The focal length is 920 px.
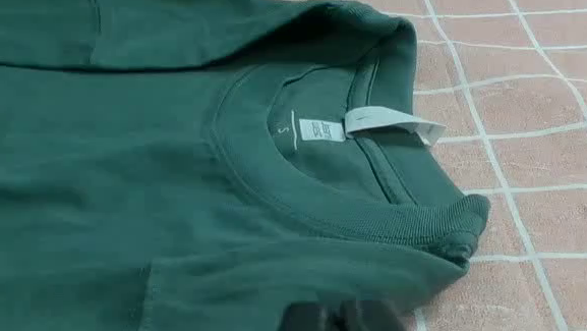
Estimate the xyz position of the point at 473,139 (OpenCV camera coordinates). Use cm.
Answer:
(8.0, -1.2, 40.7)

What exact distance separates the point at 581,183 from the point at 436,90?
0.090 meters

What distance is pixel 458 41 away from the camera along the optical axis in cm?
48.2

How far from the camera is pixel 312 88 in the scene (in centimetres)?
43.0

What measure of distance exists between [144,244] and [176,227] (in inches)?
0.59

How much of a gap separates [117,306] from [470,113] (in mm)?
190

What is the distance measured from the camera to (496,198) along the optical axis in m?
0.372

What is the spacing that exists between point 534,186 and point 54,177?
19.4 centimetres

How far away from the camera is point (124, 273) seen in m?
0.327

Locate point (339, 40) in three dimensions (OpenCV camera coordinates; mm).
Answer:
(23, -62, 455)

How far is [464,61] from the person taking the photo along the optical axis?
46.3 centimetres

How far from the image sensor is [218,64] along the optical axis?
44.9cm

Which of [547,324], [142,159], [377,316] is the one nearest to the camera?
[377,316]

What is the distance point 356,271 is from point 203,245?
5.8 cm

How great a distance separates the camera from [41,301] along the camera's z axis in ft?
1.046

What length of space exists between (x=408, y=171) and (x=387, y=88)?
0.064 meters

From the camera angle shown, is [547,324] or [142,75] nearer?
[547,324]

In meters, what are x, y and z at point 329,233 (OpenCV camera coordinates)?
(0.013, 0.026, 0.347)

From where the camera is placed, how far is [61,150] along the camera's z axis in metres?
0.390

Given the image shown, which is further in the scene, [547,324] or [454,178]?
[454,178]

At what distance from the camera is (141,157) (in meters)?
0.381

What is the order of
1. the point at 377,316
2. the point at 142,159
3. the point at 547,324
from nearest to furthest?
the point at 377,316, the point at 547,324, the point at 142,159

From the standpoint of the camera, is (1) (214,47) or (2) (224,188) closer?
(2) (224,188)
